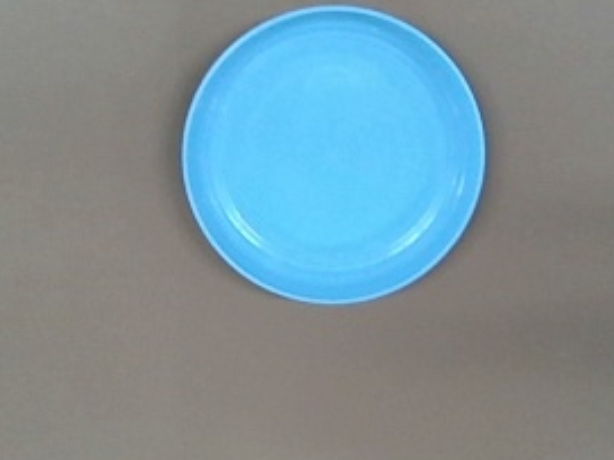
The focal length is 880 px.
4.8 inches wide hole, the plate pass or not
[1] Yes [2] No
[2]
For this image, determine the depth of the plate.
[1] 13 inches [2] 4 inches [3] 23 inches [4] 7 inches
[3]
